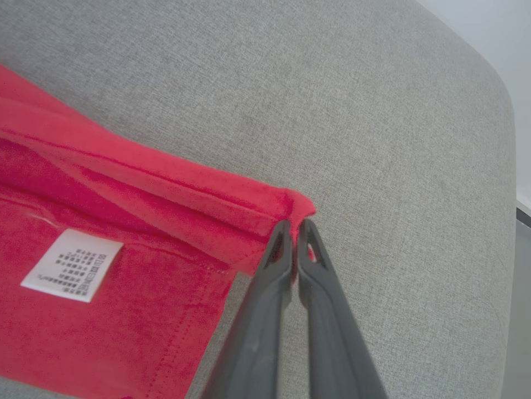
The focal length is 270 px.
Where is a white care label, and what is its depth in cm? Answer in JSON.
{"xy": [72, 265], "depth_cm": 11.3}
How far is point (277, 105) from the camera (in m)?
0.187
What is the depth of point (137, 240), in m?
0.139
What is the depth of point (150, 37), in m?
0.160
